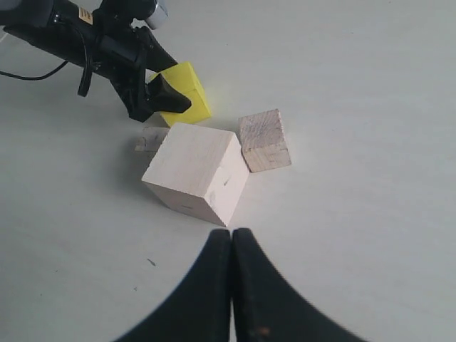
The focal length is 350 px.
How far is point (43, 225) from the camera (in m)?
0.493
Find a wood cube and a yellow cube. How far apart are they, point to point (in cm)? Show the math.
Wood cube: at (197, 172), depth ≈ 35.9 cm
Yellow cube: at (181, 76), depth ≈ 46.6 cm
Gap across the image ≈ 12.6 cm
Depth gap = 46.6 − 35.9 = 10.7 cm
Total distance = √(gap across the image² + depth gap²) = √(12.6² + 10.7²) = 16.5 cm
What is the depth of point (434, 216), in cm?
34.4
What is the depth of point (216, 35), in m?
0.605
